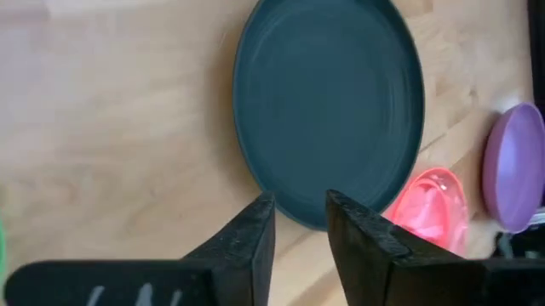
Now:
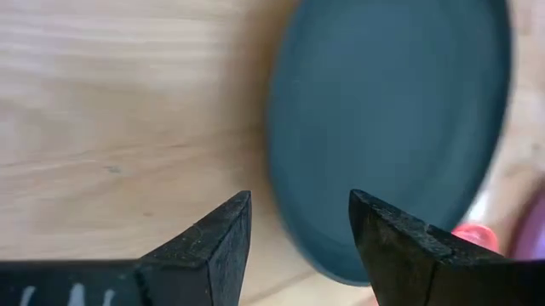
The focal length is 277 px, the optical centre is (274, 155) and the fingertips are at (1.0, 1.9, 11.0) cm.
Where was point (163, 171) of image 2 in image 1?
[182, 185]
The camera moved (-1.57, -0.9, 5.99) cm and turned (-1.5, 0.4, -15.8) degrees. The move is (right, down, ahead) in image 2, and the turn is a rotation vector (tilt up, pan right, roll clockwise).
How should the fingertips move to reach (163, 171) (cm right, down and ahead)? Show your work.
In image 1: (182, 185)
Lens distortion: small
Without the rotation = (182, 185) rotated by (1.5, -0.4, 15.8) degrees = (176, 151)
Parallax in y = 151 - 171 = -20 px
Pixels from centre = 151 - 155 = -4 px
Depth = (focal length * move down - pixels from centre * move ahead) / parallax = (277 * (-0.9) - (-4) * 5.99) / (-20) = (-249.3 - (-23.96)) / (-20) = -225.34 / (-20) = 11.3 cm
Right of the camera = (x - centre x) * depth / focal length = (163 - 274) * 11.3 / 277 = -4.5 cm
Down from the camera = (y - centre y) * depth / focal length = (171 - 155) * 11.3 / 277 = 0.7 cm
Offset = (right, down, depth) - fingertips = (-4.5, 0.7, 11.3) - (1.0, 1.9, 11.0) = (-5.5, -1.2, 0.3) cm
Would the fingertips close on that exact spot? no
